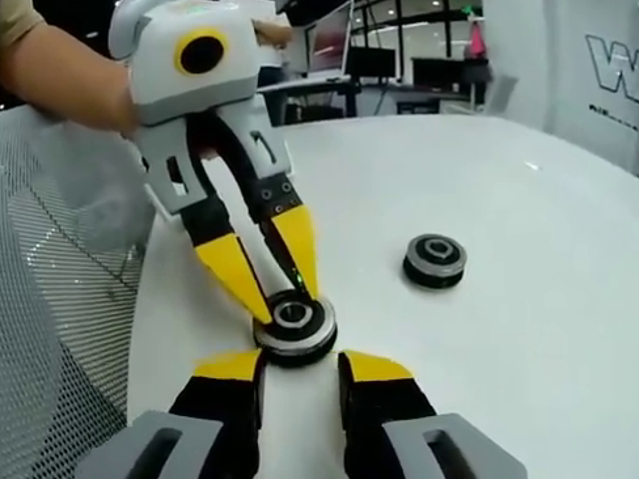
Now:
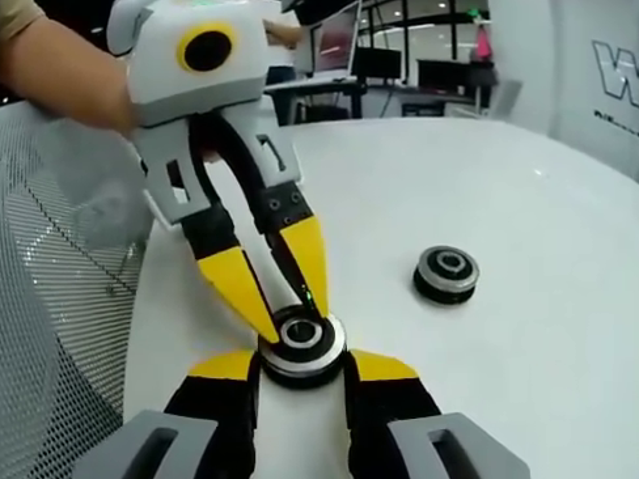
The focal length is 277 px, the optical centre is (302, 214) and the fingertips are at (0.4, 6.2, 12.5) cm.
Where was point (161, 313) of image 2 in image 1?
[163, 305]
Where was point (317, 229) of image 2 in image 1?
[307, 217]
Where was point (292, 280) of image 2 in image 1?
[284, 264]
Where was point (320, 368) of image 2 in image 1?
[310, 347]
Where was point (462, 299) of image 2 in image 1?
[451, 283]
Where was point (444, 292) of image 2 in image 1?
[433, 277]
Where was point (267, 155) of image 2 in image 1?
[260, 149]
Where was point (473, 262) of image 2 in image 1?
[461, 248]
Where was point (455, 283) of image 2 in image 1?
[443, 268]
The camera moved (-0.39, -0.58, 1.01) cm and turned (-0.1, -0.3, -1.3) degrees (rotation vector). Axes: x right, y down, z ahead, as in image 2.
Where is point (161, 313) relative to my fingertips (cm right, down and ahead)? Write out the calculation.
In image 1: (163, 305)
Lens distortion: too large to triangulate
Estimated depth ≈ 15.1 cm
Right of the camera ≈ -8.9 cm
Down from the camera ≈ 6.3 cm
From the fingertips = (right, down, depth) - fingertips = (-8.9, 6.3, 15.1) - (0.4, 6.2, 12.5) = (-9.3, 0.1, 2.6) cm
If I closed now, would that point be between the fingertips? no
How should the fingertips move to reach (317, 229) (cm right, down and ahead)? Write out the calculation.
In image 1: (307, 217)
Lens distortion: small
With the camera's turn undone = (307, 217) rotated by (0.1, 0.3, 1.3) degrees = (308, 217)
Disparity in y = 217 - 229 = -12 px
Pixels from centre = 217 - 214 = 3 px
Depth = (focal length · move down - pixels from centre · move ahead) / disparity = (277 · (-0.58) - 3 · 1.01) / (-12) = (-160.66 - 3.03) / (-12) = -163.69 / (-12) = 13.6 cm
Right of the camera = (x - centre x) · depth / focal length = (317 - 302) · 13.6 / 277 = 0.7 cm
Down from the camera = (y - centre y) · depth / focal length = (229 - 214) · 13.6 / 277 = 0.7 cm
From the fingertips = (right, down, depth) - fingertips = (0.7, 0.7, 13.6) - (0.4, 6.2, 12.5) = (0.3, -5.5, 1.1) cm
If I closed now, would that point be between the fingertips? no
